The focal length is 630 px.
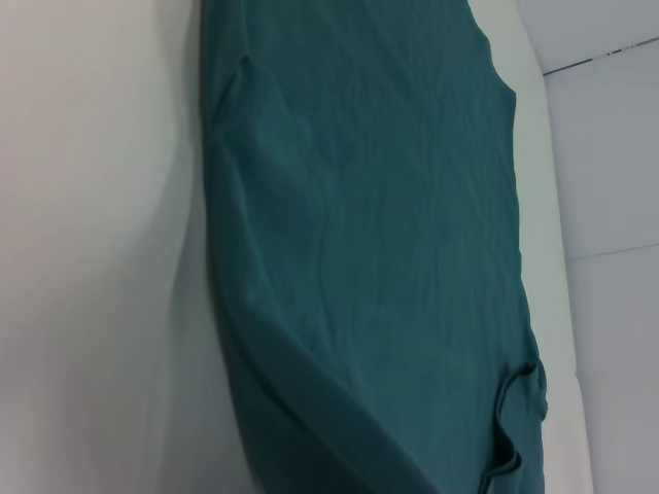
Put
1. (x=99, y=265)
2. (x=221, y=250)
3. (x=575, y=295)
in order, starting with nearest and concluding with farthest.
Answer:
1. (x=99, y=265)
2. (x=221, y=250)
3. (x=575, y=295)

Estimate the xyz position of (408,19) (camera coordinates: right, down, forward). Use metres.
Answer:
(0.069, -0.188, 0.512)

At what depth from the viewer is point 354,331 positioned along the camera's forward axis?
0.32m

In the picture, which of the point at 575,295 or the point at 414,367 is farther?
the point at 575,295

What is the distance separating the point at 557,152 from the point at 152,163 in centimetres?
99.7

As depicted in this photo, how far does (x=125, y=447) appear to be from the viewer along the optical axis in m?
0.19

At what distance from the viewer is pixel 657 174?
38.15 inches

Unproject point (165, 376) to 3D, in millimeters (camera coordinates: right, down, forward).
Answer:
(-51, 41, 205)

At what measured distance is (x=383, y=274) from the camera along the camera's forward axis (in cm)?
36.9

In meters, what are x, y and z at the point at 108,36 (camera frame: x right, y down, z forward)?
(-0.073, -0.073, 0.215)

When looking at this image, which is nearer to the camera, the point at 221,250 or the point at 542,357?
the point at 221,250

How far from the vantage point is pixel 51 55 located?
0.19 m

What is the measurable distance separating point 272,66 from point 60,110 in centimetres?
13.4

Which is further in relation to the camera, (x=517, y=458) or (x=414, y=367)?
(x=517, y=458)

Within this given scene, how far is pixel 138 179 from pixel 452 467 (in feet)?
0.95

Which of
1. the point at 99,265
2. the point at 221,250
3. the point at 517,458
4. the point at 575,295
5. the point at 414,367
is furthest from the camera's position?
the point at 575,295

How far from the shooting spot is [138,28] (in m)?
0.23

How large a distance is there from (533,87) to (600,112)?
0.421ft

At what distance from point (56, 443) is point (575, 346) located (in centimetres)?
88.2

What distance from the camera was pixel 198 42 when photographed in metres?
0.26

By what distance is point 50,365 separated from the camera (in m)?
0.17

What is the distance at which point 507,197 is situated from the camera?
695 millimetres

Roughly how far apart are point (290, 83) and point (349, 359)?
0.463 feet
